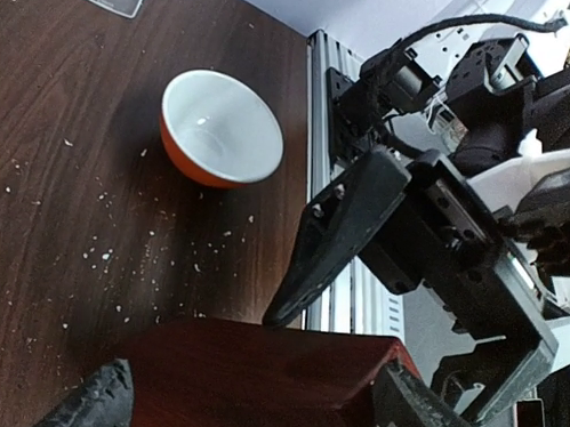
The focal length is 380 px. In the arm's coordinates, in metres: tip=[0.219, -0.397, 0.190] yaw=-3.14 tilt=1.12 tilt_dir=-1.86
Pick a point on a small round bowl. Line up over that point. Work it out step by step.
Small round bowl: at (219, 131)
Going straight down, the gripper lands at: (180, 394)
Gap right in the picture ~ 0.053 m
Gap up in the picture ~ 0.245 m
Picture right, in the arm's axes = (cos(yaw), sin(yaw)) = (cos(-3.14), sin(-3.14)) = (-1.000, -0.002)
Picture up, in the arm's axes = (-sin(yaw), cos(yaw)) = (0.002, -1.000)
Move = gap right * picture right + gap up * picture up = 0.053 * (-1.000, -0.002) + 0.245 * (0.002, -1.000) = (-0.053, -0.245) m
Goal = tip + move = (0.219, -0.397) + (-0.053, -0.245) = (0.166, -0.642) m
Length of the move = sqrt((-0.053)**2 + (-0.245)**2) = 0.251 m
Lined up already (within 0.02 m)? 0.251 >= 0.02, so no
